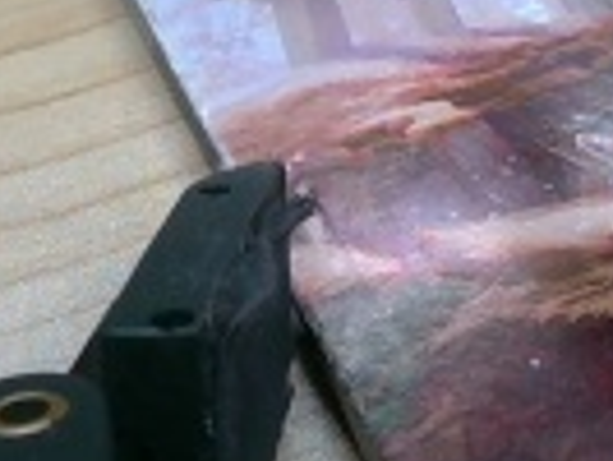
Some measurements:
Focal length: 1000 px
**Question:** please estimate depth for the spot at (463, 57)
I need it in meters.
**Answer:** It's 0.132 meters away.

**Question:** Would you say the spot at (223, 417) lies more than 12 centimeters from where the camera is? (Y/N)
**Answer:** N.

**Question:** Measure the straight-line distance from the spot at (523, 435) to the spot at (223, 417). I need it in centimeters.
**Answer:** About 4.2 centimeters apart.

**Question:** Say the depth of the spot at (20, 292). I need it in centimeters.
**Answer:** Around 11.1 centimeters.

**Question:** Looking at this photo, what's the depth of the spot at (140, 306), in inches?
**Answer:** Depth: 2.9 inches.

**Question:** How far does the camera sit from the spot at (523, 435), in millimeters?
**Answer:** Roughly 104 millimeters.

